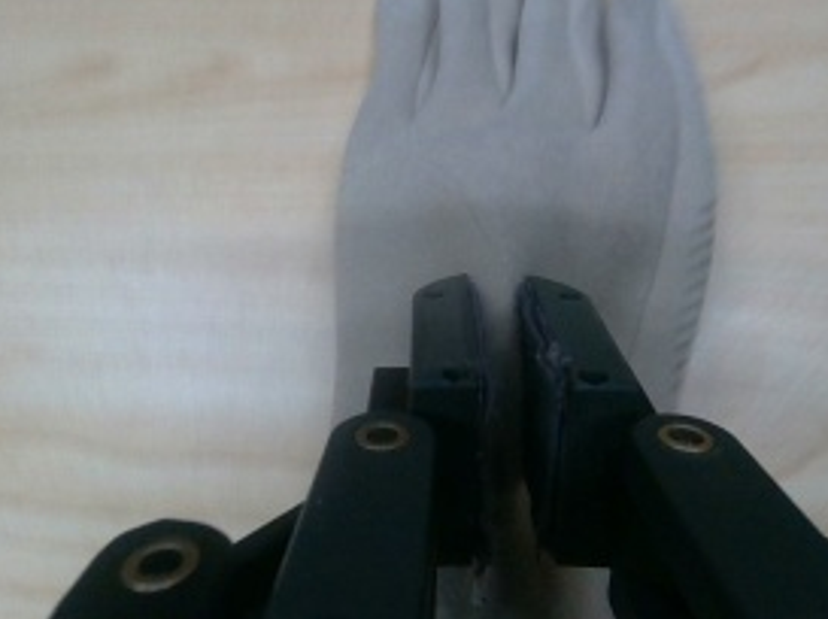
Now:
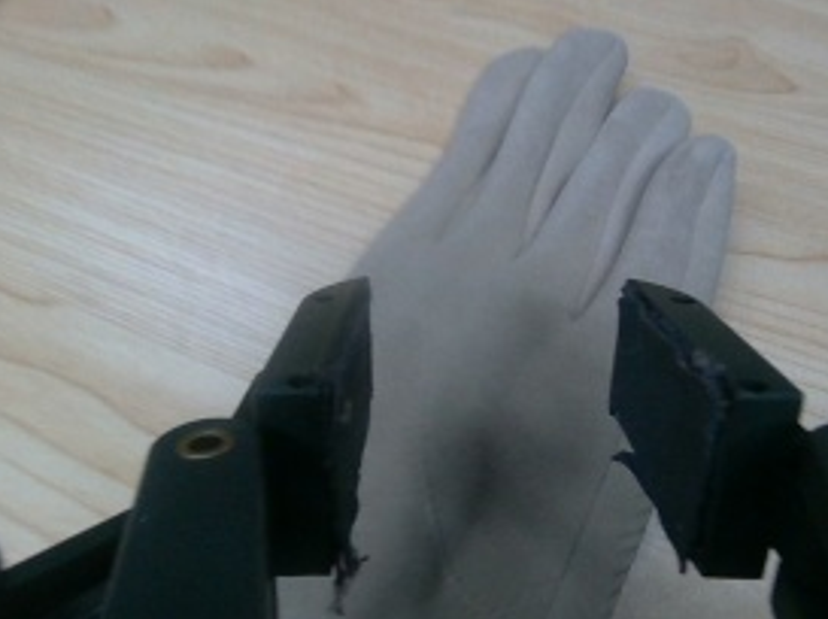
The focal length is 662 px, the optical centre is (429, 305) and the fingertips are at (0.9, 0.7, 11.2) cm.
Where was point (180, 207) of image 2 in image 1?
[96, 229]
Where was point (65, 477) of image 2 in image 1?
[71, 532]
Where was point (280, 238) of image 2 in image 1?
[212, 222]
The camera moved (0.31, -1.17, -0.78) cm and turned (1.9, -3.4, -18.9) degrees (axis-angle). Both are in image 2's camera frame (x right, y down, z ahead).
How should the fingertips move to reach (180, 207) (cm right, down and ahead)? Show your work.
Match in image 1: (96, 229)
Lens distortion: small
Corrected for the turn = (96, 229) rotated by (-1.9, 3.4, 18.9) degrees = (182, 158)
Shift in y = 158 − 207 = -49 px
Pixels from centre = 158 − 305 = -147 px
Depth = (focal length × move down − pixels from centre × move ahead) / shift = (662 × (-1.17) − (-147) × (-0.78)) / (-49) = (-774.54 − 114.66) / (-49) = -889.2 / (-49) = 18.1 cm
Right of the camera = (x − centre x) × depth / focal length = (180 − 429) × 18.1 / 662 = -6.8 cm
Down from the camera = (y − centre y) × depth / focal length = (207 − 305) × 18.1 / 662 = -2.7 cm
From the fingertips = (right, down, depth) − fingertips = (-6.8, -2.7, 18.1) − (0.9, 0.7, 11.2) = (-7.7, -3.4, 6.9) cm
Between the fingers? no
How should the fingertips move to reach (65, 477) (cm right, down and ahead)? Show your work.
Match in image 1: (71, 532)
Lens distortion: small
Corrected for the turn = (71, 532) rotated by (-1.9, 3.4, 18.9) degrees = (61, 429)
Shift in y = 429 − 477 = -48 px
Pixels from centre = 429 − 305 = 124 px
Depth = (focal length × move down − pixels from centre × move ahead) / shift = (662 × (-1.17) − 124 × (-0.78)) / (-48) = (-774.54 − (-96.72)) / (-48) = -677.82 / (-48) = 14.1 cm
Right of the camera = (x − centre x) × depth / focal length = (65 − 429) × 14.1 / 662 = -7.8 cm
Down from the camera = (y − centre y) × depth / focal length = (477 − 305) × 14.1 / 662 = 3.7 cm
From the fingertips = (right, down, depth) − fingertips = (-7.8, 3.7, 14.1) − (0.9, 0.7, 11.2) = (-8.7, 3.0, 2.9) cm
Between the fingers? no
